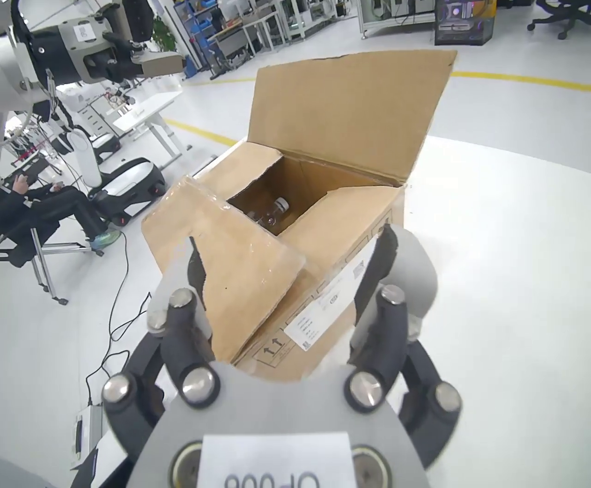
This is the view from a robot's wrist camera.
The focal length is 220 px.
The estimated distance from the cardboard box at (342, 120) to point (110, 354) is 169.8cm.
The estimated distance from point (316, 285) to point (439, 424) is 13.4cm.
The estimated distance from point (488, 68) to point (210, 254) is 247.9cm.
